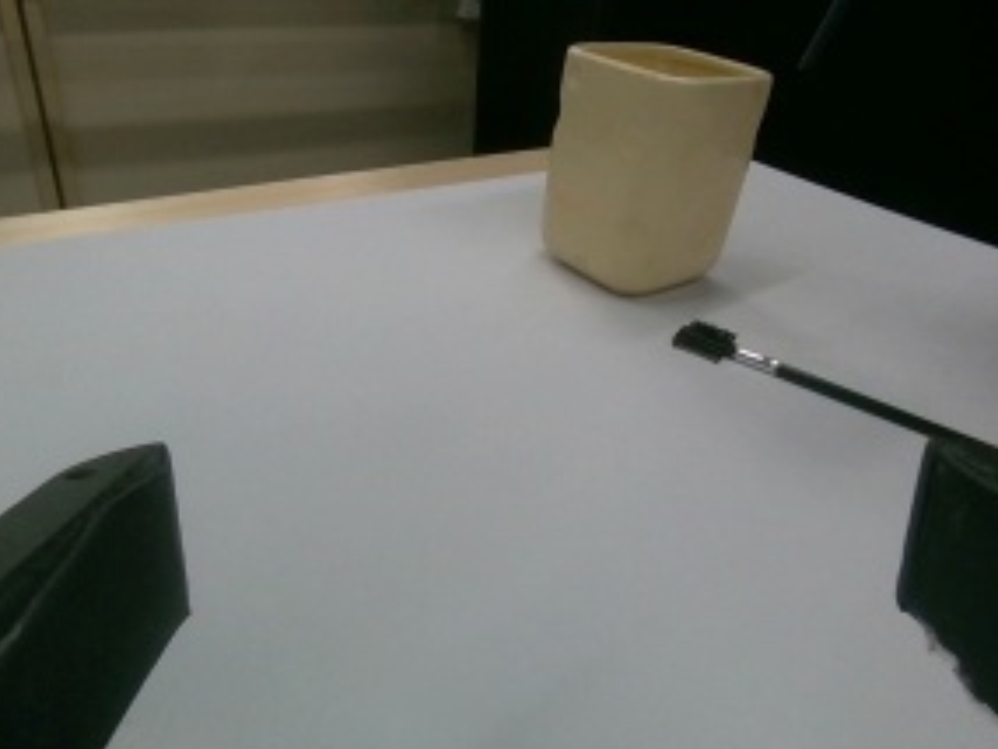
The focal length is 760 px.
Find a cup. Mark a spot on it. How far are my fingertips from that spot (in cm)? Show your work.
Where the fingertips would meet: at (531, 471), depth ~ 11.4 cm
Cup: at (660, 103), depth ~ 34.4 cm
Ahead = object depth - fingertip depth = 34.4 - 11.4 = 23.0 cm
Right of the fingertips ~ 7.8 cm
Down from the fingertips ~ -15.2 cm
Straight-line distance = sqrt(ahead**2 + right**2 + down**2) = sqrt(23.0**2 + 7.8**2 + (-15.2)**2) = 28.7 cm
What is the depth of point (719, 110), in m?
0.35
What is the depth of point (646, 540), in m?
0.25
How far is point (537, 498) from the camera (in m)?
0.27
